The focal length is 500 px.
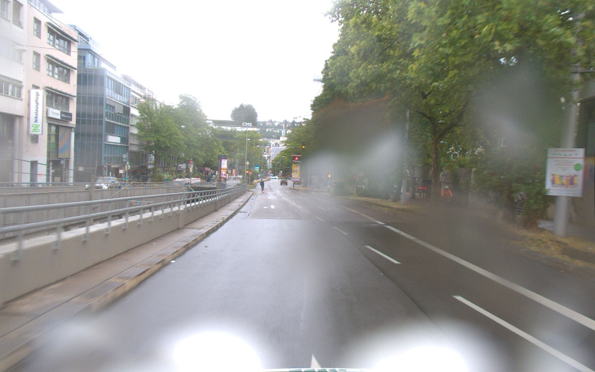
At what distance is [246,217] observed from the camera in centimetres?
2324

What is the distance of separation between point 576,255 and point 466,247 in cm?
281

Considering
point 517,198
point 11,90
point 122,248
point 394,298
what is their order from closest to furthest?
1. point 394,298
2. point 122,248
3. point 517,198
4. point 11,90

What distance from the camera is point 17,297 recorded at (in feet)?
18.5

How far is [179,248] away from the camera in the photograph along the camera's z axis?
1085cm

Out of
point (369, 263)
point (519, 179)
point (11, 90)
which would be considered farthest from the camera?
point (11, 90)

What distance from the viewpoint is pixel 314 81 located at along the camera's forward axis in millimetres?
33495

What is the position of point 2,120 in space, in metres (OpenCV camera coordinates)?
(-26.96, -5.36, 45.02)

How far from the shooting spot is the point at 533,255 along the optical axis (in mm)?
11439

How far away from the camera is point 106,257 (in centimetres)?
855

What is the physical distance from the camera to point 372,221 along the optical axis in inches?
852

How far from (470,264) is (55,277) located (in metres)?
7.62

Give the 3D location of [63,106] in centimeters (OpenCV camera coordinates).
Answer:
(-2663, -811, 5587)

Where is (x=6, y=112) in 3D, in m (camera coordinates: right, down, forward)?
(-24.88, -5.62, 42.03)

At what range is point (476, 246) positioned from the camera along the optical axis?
13.5 meters

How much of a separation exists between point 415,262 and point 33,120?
45.7 m

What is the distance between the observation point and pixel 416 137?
31424 mm

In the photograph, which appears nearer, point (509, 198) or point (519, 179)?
point (519, 179)

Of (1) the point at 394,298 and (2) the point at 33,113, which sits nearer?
(1) the point at 394,298

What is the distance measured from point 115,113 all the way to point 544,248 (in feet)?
241

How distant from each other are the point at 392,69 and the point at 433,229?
5945 mm

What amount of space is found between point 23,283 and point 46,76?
5098 cm

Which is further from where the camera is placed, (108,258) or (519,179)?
(519,179)
